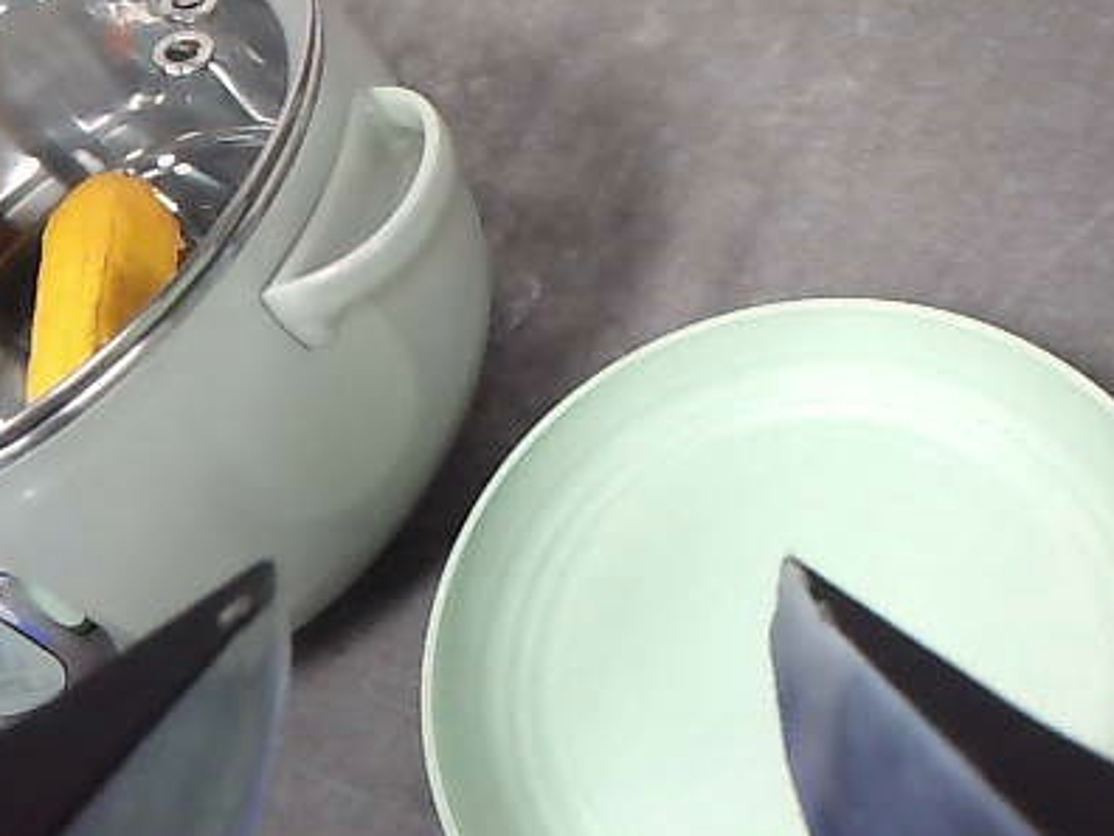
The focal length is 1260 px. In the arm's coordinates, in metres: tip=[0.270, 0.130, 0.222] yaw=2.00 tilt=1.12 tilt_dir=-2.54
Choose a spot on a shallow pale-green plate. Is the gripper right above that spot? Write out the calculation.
Shallow pale-green plate: pixel (1016, 522)
Spot straight below the gripper: below the picture
Gap right in the picture ~ 0.068 m
Gap up in the picture ~ 0.116 m
Picture right, in the arm's axes = (cos(yaw), sin(yaw)) = (cos(2.00), sin(2.00)) = (-0.416, 0.909)
Picture up, in the arm's axes = (-sin(yaw), cos(yaw)) = (-0.909, -0.416)
Move = gap right * picture right + gap up * picture up = 0.068 * (-0.416, 0.909) + 0.116 * (-0.909, -0.416) = (-0.134, 0.014) m
Target = tip + move = (0.270, 0.130) + (-0.134, 0.014) = (0.136, 0.144) m
Length of the move = sqrt((-0.134)**2 + 0.014**2) = 0.135 m
Lined up (within 0.02 m)? 0.135 >= 0.02, so no
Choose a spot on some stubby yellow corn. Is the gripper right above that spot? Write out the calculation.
Stubby yellow corn: pixel (102, 274)
Spot straight below the gripper: below the picture
Gap right in the picture ~ -0.187 m
Gap up in the picture ~ 0.220 m
Picture right, in the arm's axes = (cos(yaw), sin(yaw)) = (cos(2.00), sin(2.00)) = (-0.416, 0.909)
Picture up, in the arm's axes = (-sin(yaw), cos(yaw)) = (-0.909, -0.416)
Move = gap right * picture right + gap up * picture up = -0.187 * (-0.416, 0.909) + 0.220 * (-0.909, -0.416) = (-0.122, -0.262) m
Target = tip + move = (0.270, 0.130) + (-0.122, -0.262) = (0.148, -0.132) m
Length of the move = sqrt((-0.122)**2 + (-0.262)**2) = 0.289 m
Lined up (within 0.02 m)? 0.289 >= 0.02, so no
